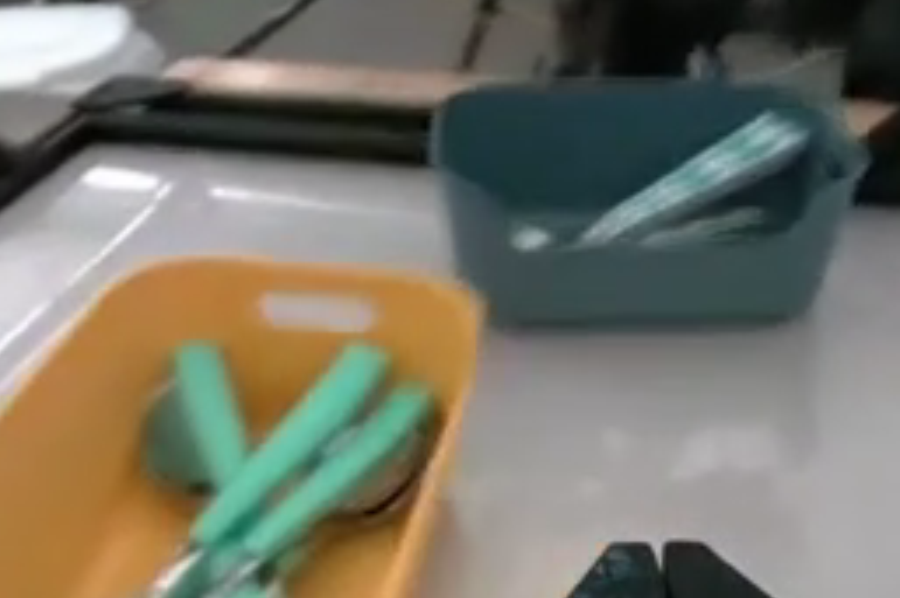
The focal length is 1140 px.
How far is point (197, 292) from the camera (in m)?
0.46
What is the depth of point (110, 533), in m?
0.42
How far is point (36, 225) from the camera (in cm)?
66.6
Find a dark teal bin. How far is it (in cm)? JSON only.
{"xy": [635, 264], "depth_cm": 53.8}
